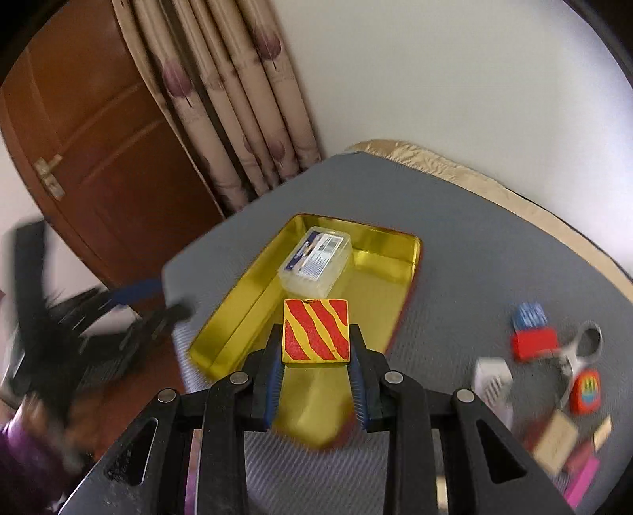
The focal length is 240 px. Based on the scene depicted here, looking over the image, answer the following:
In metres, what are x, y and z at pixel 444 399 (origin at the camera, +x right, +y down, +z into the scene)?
(0.044, 0.044, 0.065)

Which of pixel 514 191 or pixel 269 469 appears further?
pixel 514 191

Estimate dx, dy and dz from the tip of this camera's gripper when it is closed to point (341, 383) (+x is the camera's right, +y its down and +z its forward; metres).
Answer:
(0.023, 0.066, 0.072)

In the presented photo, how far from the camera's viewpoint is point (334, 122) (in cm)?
62.2

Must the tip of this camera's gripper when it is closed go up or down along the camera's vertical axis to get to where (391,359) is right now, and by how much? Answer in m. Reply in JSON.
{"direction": "down", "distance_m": 0.046}

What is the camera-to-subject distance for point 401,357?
204mm

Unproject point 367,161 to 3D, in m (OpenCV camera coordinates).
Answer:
(0.112, -0.226, 0.464)

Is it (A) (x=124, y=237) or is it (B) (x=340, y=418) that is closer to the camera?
(B) (x=340, y=418)

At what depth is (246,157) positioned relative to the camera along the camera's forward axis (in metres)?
0.68

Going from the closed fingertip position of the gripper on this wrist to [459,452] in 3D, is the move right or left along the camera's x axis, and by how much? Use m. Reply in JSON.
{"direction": "right", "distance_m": 0.040}

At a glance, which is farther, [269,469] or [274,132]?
[274,132]

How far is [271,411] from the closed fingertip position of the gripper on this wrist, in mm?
62

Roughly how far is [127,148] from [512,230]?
1002 mm

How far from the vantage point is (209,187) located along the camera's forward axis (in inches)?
26.91

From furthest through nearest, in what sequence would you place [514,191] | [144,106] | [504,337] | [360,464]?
[144,106] → [514,191] → [504,337] → [360,464]

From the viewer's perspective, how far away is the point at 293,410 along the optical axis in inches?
7.65

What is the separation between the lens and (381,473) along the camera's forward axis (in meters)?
0.14

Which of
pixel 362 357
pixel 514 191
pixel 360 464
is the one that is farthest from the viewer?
pixel 514 191

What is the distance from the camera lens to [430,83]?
31.1cm

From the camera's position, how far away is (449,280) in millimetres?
239

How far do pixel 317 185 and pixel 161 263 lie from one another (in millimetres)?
743

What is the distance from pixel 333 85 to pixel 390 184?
0.38 meters

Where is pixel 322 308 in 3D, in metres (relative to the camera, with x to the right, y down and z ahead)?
(0.004, 0.017, 0.106)

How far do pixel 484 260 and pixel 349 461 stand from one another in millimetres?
260

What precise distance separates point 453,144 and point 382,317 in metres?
0.38

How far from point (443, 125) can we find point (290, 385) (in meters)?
0.50

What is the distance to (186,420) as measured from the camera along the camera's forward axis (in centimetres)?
6.0
